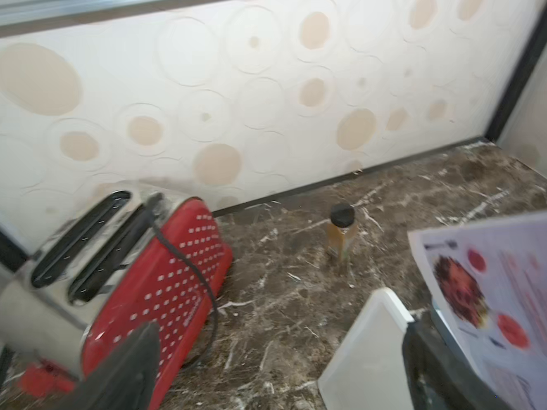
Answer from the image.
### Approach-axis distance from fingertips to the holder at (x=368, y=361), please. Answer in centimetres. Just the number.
11.5

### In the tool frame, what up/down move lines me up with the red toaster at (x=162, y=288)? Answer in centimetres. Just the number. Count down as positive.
18.7

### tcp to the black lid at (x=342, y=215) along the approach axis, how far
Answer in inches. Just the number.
13.0

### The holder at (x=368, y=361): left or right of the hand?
right

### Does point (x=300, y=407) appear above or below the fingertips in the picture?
Below.

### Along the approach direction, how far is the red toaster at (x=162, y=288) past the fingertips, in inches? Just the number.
7.6

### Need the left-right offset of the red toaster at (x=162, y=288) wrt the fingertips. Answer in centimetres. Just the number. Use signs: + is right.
-15.0

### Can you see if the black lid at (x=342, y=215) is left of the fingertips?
Nope.

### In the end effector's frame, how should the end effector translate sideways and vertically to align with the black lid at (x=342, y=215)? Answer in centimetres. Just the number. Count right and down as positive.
[10.4, 17.5]

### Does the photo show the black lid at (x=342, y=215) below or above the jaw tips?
Above.

